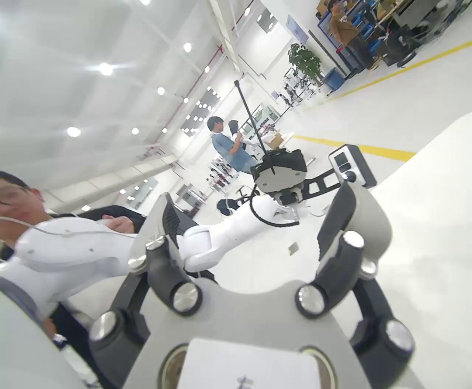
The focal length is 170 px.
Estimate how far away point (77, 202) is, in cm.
471.0
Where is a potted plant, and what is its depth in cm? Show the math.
Position in the image: (302, 58)
Endpoints: (290, 48), (320, 73)
Apparent size = √((320 − 290)² + (73 − 48)²) = 39 px
Real size ≈ 110.7 cm
Depth = focal length × real size / apparent size = 170 × 110.7 / 39 = 482.5 cm
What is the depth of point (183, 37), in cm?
511.9
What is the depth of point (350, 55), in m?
3.946
